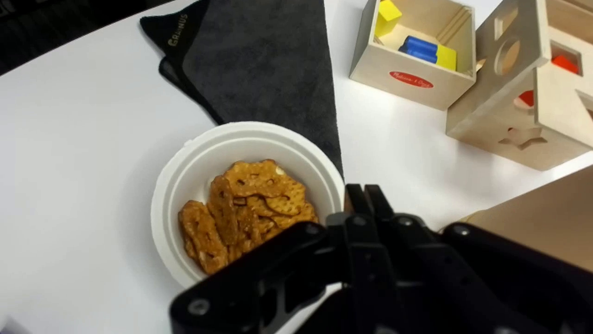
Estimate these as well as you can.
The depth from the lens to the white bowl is 0.280 m.
